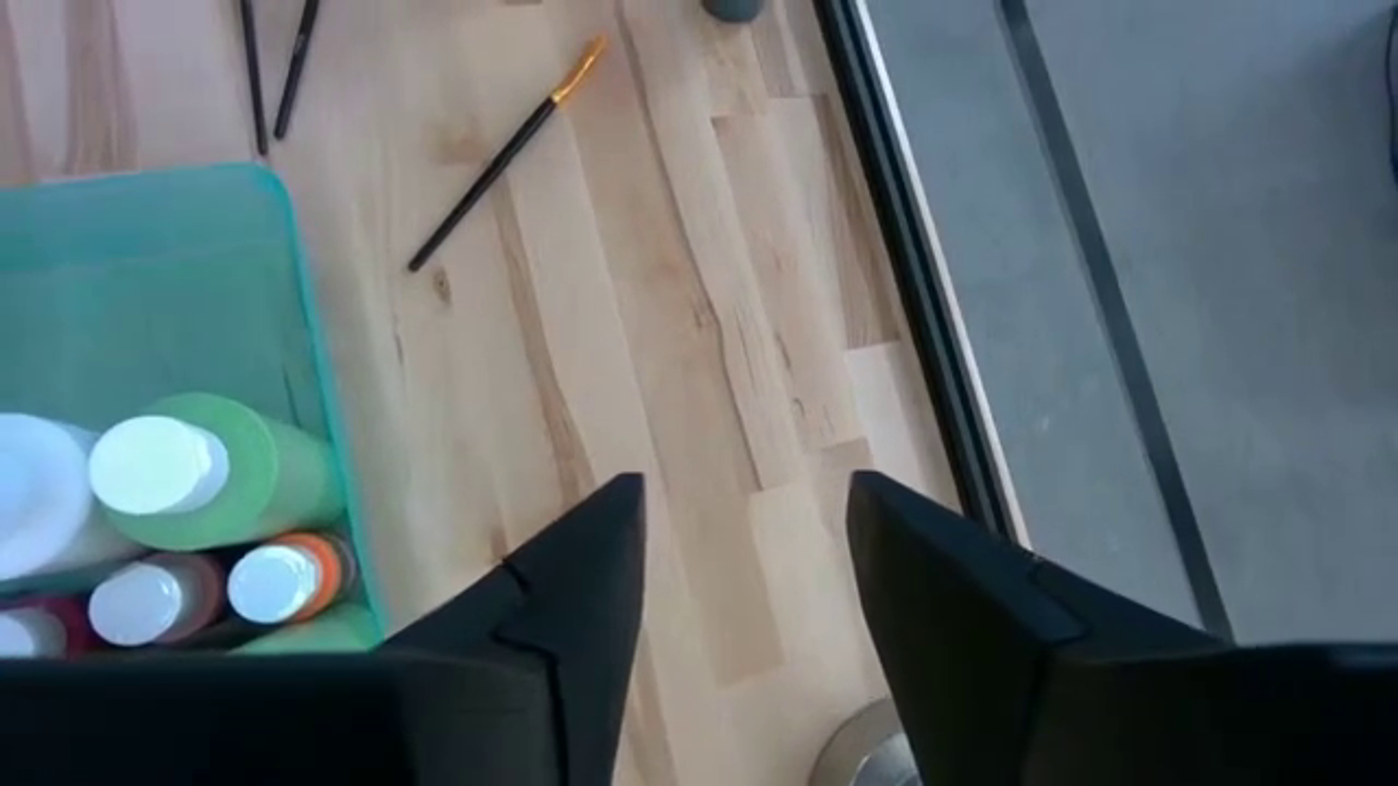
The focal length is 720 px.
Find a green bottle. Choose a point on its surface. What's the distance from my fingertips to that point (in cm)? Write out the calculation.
Where the fingertips would meet: pixel (764, 509), depth ~ 10.9 cm
Green bottle: pixel (210, 477), depth ~ 20.5 cm
Forward = object depth - fingertip depth = 20.5 - 10.9 = 9.6 cm
Right of the fingertips ~ -15.1 cm
Down from the fingertips ~ 0.7 cm
Distance = sqrt(forward**2 + right**2 + down**2) = sqrt(9.6**2 + (-15.1)**2 + 0.7**2) = 17.9 cm
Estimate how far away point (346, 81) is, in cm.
38.9
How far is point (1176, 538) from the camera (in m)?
1.560
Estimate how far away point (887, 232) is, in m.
0.465
